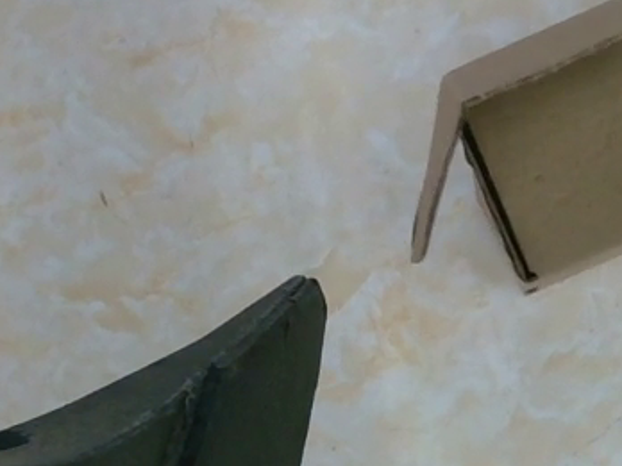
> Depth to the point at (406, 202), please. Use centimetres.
Its depth is about 40.3 cm.
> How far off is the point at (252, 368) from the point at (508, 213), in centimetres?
Estimated: 11.5 cm.
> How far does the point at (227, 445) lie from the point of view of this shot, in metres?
It's about 0.103 m away.
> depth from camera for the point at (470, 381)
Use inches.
It's about 14.9 in away.
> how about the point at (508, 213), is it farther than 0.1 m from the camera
yep
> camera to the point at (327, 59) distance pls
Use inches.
That's 16.9 in.
